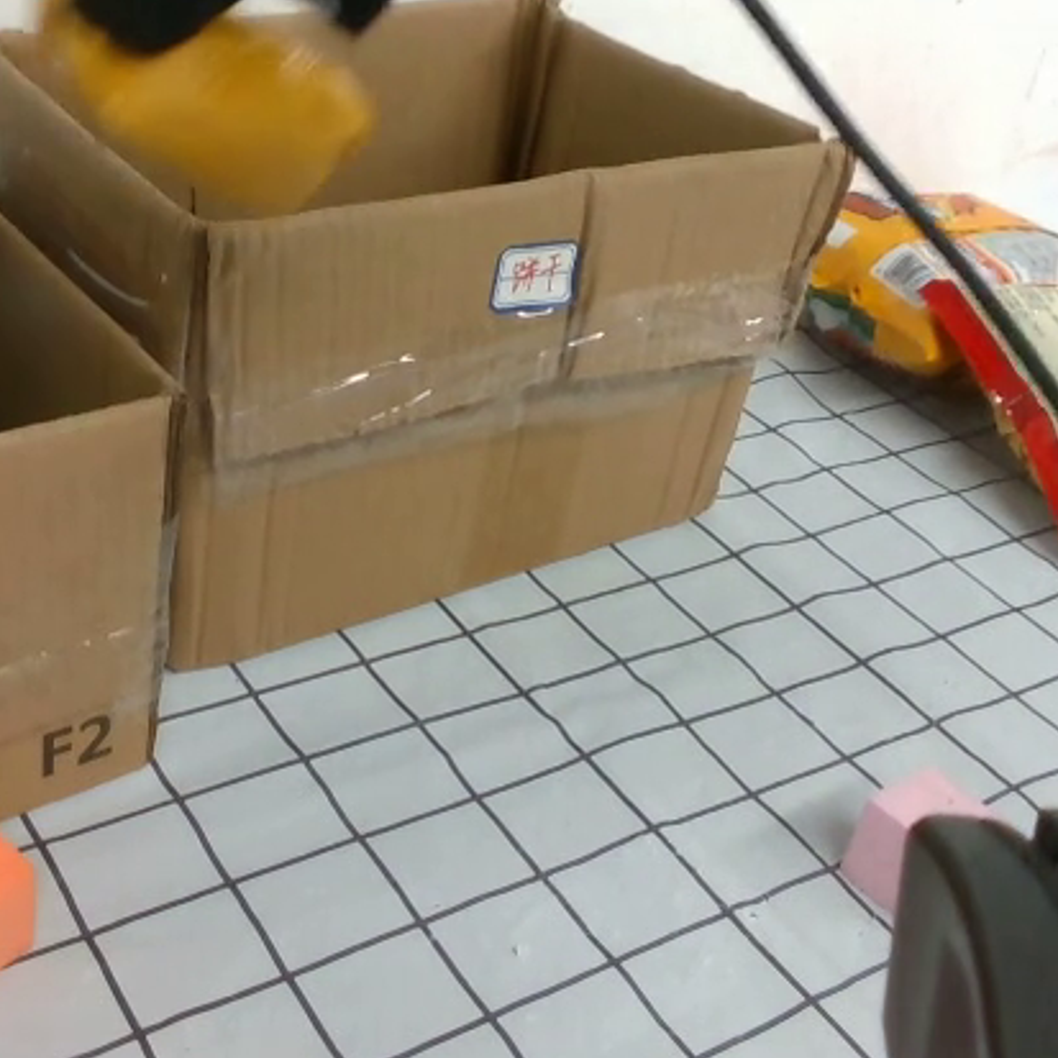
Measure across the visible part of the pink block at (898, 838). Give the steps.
True span: about 4.8 cm
Edge pixels: (852, 883), (954, 786)
Apparent span = sqrt((954 - 852)^2 + (883 - 786)^2) = 141 px
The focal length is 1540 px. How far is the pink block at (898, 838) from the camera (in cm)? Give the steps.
Depth = focal length * true span / apparent span = 1540 * 4.8 / 141 = 52.4 cm
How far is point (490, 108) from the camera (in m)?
0.719
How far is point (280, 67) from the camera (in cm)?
35.9
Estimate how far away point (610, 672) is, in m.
0.615
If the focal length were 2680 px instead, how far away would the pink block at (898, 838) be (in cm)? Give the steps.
Depth = focal length * true span / apparent span = 2680 * 4.8 / 141 = 91.2 cm
